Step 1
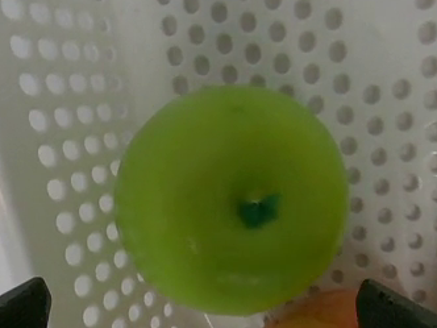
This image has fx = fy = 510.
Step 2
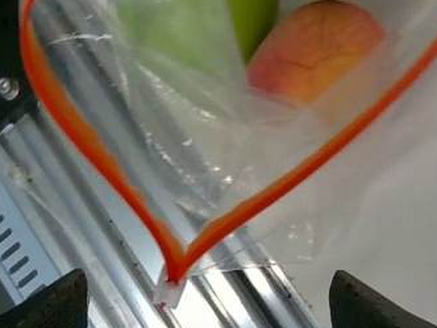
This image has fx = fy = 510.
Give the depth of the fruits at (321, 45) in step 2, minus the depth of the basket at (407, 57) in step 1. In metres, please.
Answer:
0.050 m.
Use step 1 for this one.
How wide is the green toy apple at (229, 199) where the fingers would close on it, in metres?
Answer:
About 0.074 m.
